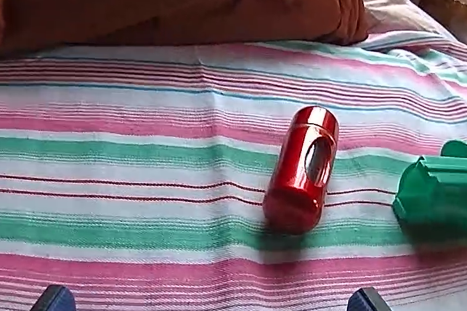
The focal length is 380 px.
1. Check this for me: is the red metallic cylinder wider than 1 cm?
Yes
2. Express, in the camera's frame, the shift needed to bring the red metallic cylinder at (303, 169) to the location of the green plastic spool at (453, 196): left/right, up/down, forward/back.
Right by 7.9 cm, down by 1.2 cm, forward by 0.3 cm
